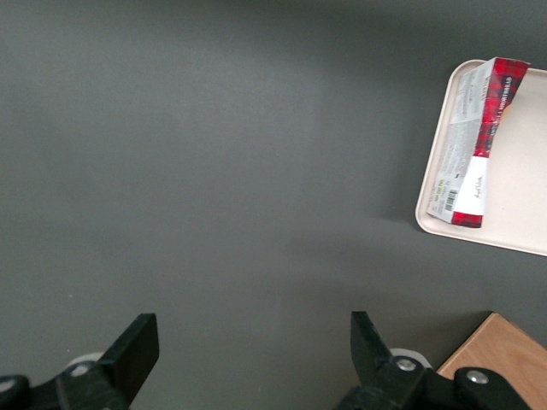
Tell me how far the end effector's fingertips are from the red cookie box near (475, 145). Reply in plain English. Distance from the fingertips to the red cookie box near (475, 145): 15.1 in.
